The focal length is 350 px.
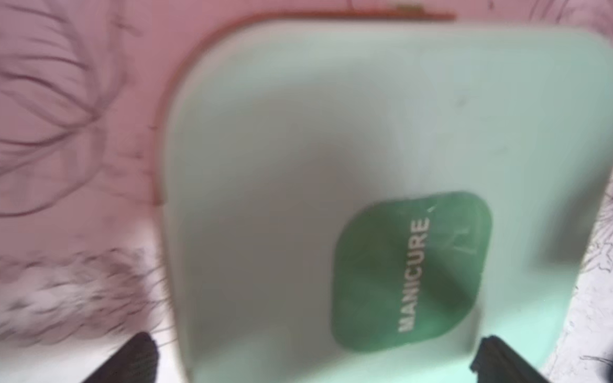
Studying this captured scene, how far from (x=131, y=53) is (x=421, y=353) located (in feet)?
0.327

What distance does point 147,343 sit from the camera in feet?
0.316

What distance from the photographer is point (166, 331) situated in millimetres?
110

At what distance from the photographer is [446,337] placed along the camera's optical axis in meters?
0.097

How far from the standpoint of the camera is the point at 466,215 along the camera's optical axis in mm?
82

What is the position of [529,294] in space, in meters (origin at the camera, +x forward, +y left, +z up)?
(0.099, -0.063, -0.027)

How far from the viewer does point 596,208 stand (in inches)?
3.62

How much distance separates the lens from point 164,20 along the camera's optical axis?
7.5cm

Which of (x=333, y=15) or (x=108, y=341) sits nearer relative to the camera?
(x=333, y=15)

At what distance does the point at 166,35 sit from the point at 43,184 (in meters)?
0.043

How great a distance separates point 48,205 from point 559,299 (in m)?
0.139

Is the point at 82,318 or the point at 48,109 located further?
the point at 82,318

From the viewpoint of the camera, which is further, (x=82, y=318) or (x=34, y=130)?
(x=82, y=318)

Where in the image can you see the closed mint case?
[378,175]

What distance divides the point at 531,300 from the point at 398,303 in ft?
0.139

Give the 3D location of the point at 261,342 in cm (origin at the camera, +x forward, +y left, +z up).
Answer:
(8.3, 1.0, -3.1)

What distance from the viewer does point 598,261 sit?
147 millimetres

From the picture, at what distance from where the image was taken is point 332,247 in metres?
0.077
